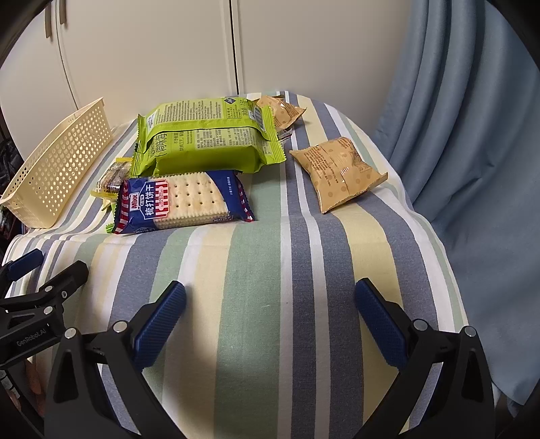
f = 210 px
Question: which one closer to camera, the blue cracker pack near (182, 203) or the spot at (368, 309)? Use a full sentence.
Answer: Out of the blue cracker pack near (182, 203) and the spot at (368, 309), closest to the camera is the spot at (368, 309).

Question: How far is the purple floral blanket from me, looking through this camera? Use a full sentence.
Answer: The camera can't see the purple floral blanket from here.

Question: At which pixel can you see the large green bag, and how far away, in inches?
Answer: (206, 135), 6.1 in

